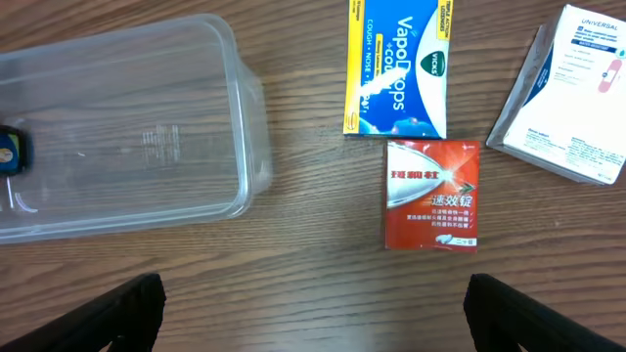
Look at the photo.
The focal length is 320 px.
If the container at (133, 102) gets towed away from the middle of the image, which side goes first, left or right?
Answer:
Left.
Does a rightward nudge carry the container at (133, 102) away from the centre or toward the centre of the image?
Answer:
Toward the centre.
